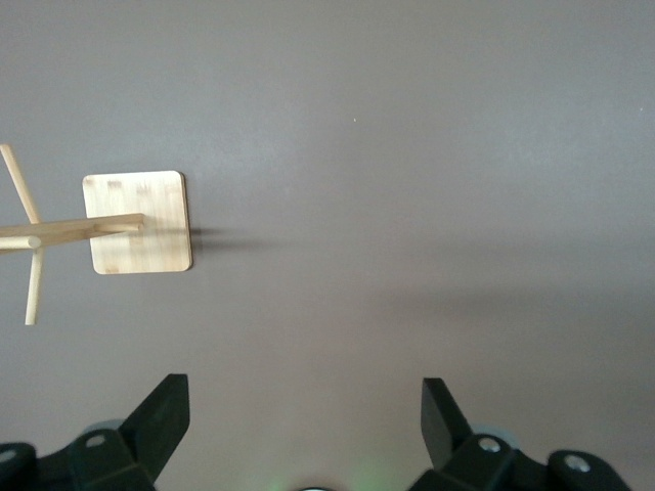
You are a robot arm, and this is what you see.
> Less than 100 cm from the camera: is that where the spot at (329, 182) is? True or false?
True
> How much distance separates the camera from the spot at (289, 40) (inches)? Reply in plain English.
The depth of the spot at (289, 40) is 23.4 in.
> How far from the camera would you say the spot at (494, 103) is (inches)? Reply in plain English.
In camera coordinates, the spot at (494, 103) has a depth of 23.7 in.
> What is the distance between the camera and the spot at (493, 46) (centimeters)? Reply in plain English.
Looking through the camera, the spot at (493, 46) is about 58.9 cm away.
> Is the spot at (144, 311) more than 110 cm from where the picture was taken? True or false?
False
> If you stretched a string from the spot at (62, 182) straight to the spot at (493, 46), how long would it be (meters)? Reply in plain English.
The estimated distance from the spot at (493, 46) to the spot at (62, 182) is 0.705 m.
